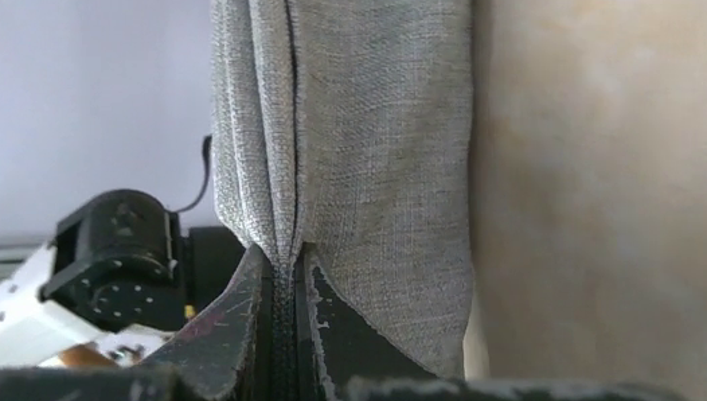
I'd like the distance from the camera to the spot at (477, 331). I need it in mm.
187 mm
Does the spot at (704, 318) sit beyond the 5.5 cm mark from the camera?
yes
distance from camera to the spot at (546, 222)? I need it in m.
0.153 m
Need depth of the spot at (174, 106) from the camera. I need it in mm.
666 mm
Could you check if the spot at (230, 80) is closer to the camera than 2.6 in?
no
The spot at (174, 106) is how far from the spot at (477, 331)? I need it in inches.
22.1 in
